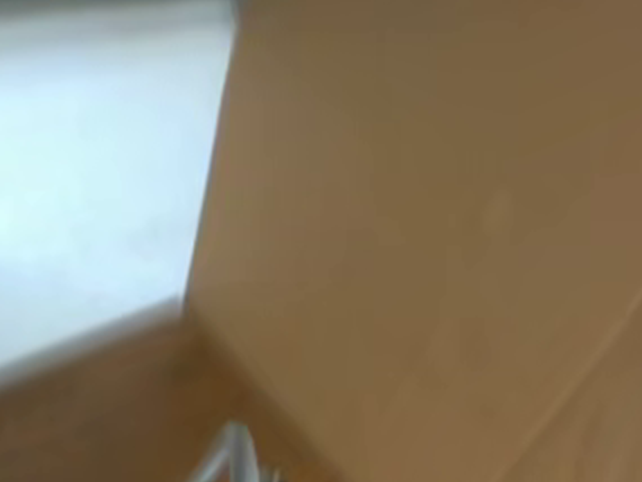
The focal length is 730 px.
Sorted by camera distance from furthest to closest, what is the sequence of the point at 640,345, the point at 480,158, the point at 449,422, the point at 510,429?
the point at 449,422
the point at 510,429
the point at 480,158
the point at 640,345

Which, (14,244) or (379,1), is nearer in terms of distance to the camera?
(379,1)

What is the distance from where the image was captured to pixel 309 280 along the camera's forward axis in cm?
73.1

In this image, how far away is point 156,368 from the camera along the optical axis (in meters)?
0.82

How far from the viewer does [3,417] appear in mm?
704

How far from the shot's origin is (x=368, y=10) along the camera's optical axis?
598 mm

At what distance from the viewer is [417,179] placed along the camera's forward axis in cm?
60.8

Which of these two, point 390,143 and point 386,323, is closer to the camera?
point 390,143

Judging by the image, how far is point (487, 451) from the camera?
635 millimetres

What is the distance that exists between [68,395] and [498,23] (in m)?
0.55

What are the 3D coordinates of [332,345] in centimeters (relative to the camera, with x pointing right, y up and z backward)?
(0.9, -10.5, -73.3)

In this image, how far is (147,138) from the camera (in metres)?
0.69

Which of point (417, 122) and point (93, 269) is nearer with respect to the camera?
point (417, 122)

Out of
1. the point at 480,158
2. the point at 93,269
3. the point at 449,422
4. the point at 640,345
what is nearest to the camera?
the point at 640,345

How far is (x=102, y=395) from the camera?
29.99 inches

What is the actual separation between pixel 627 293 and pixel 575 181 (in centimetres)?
8.3

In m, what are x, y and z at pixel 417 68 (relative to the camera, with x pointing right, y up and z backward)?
(0.071, 0.131, -0.582)

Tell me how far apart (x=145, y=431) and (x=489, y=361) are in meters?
0.36

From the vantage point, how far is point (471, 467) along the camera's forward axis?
652 millimetres

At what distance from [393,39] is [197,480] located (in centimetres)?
45.4

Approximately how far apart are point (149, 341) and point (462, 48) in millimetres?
492

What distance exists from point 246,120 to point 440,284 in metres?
0.26

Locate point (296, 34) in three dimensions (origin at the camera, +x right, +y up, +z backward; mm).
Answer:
(-24, 180, -658)
